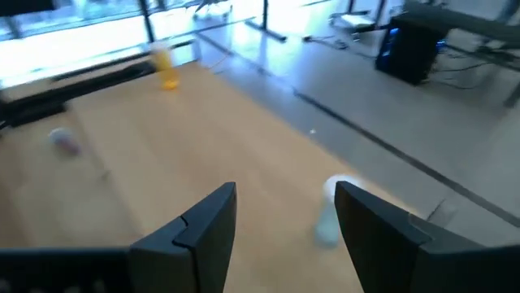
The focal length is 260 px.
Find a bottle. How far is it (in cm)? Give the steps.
Pixel: (161, 52)
Opposite edges: (157, 41), (171, 89)
Apparent size = sqrt((171 - 157)**2 + (89 - 41)**2) = 50 px
True size ~ 6.3 cm
Distance from the camera = focal length * true size / apparent size = 260 * 6.3 / 50 = 32.8 cm
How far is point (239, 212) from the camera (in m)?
0.232
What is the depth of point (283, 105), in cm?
209.2
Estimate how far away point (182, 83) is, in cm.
38.5
